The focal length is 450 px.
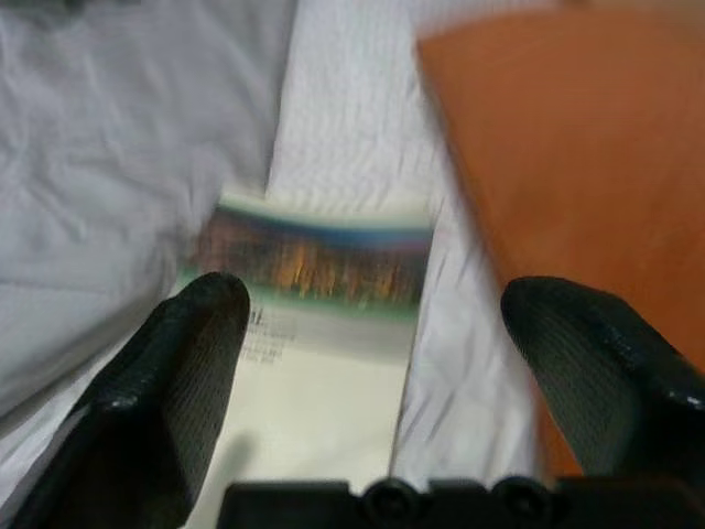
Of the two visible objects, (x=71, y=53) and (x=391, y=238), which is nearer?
(x=391, y=238)

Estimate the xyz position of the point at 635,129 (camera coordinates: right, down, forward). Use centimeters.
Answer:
(16.8, -7.9, 26.6)

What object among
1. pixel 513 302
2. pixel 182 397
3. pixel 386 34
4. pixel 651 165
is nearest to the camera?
pixel 182 397

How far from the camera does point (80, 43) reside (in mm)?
697

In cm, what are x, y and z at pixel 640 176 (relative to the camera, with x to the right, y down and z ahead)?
(15.5, -4.6, 24.0)

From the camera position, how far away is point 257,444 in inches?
11.09

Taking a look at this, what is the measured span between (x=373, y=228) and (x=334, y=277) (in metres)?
0.059

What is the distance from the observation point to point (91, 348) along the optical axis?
325mm

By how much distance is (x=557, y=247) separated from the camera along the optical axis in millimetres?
238

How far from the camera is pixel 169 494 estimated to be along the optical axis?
0.217 feet

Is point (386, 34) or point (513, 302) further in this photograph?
point (386, 34)

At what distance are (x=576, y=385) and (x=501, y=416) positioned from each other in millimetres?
216

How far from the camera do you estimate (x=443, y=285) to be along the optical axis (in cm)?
33.7

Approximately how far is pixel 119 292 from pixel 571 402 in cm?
33.2

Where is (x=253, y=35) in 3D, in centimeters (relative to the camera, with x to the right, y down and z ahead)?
(-14.1, -31.9, 62.8)

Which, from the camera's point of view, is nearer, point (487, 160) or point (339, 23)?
point (487, 160)

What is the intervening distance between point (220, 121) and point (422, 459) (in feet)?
1.350

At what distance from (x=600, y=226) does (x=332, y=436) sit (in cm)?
19.7

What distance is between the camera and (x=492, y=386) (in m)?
0.285

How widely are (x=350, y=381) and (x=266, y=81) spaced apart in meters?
0.406

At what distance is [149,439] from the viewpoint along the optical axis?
6.0 cm

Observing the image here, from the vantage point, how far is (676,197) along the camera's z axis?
0.741 ft

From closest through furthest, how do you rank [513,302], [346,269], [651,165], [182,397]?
1. [182,397]
2. [513,302]
3. [651,165]
4. [346,269]
